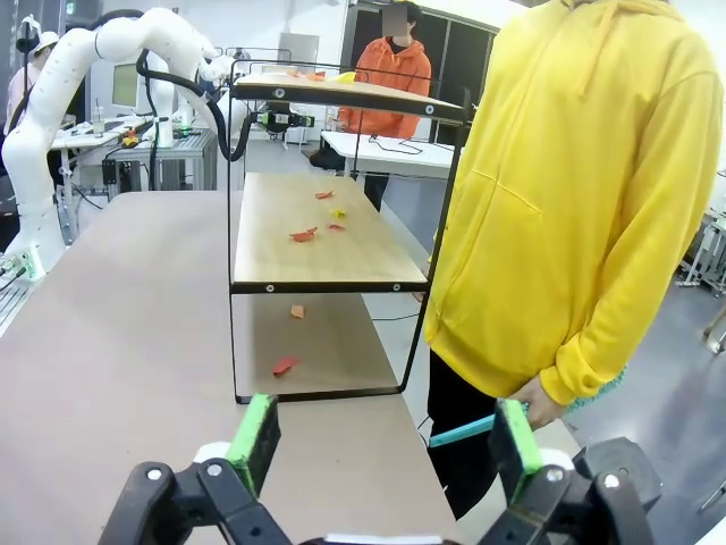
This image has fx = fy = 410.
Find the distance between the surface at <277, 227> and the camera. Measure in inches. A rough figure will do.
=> 20in
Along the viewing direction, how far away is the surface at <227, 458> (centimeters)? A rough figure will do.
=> 10cm
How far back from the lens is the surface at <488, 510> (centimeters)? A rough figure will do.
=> 117cm
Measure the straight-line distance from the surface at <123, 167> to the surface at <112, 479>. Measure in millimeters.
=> 2440mm
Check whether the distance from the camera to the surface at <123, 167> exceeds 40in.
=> yes
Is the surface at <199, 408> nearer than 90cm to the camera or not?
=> yes
